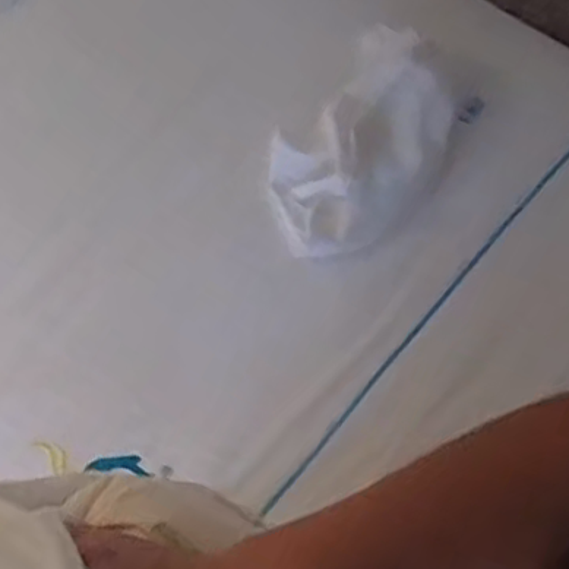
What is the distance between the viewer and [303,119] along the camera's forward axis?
97.7cm

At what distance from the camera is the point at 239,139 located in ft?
3.260

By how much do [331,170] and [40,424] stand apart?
16.73 inches

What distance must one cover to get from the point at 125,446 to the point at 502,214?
54.1 centimetres

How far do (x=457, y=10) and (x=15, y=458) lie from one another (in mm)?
794

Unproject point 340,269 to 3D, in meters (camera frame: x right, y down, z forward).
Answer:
(0.066, -0.018, 0.975)

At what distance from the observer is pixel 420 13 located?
3.663 ft

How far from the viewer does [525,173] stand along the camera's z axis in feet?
3.459

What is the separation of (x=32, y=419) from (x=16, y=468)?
0.053 metres

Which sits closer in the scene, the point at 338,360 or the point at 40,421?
the point at 40,421

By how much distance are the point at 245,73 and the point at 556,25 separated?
1028 mm

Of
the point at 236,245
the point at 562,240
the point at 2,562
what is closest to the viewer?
the point at 2,562

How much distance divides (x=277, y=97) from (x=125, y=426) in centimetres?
41.5

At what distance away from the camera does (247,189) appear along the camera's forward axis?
98.5cm

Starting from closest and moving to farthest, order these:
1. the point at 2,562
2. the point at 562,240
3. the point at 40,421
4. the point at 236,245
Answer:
the point at 2,562
the point at 40,421
the point at 236,245
the point at 562,240

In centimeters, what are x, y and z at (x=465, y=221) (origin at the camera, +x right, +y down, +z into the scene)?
(22.9, -8.0, 103.4)

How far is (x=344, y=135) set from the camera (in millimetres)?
973

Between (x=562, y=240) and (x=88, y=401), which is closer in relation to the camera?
(x=88, y=401)

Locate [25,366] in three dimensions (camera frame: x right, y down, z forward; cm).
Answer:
(-27.6, 8.7, 89.4)

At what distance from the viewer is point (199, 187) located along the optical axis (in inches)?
38.86

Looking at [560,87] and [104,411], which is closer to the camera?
[104,411]

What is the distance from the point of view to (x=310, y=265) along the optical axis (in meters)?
0.963

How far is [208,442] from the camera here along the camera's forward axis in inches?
35.96
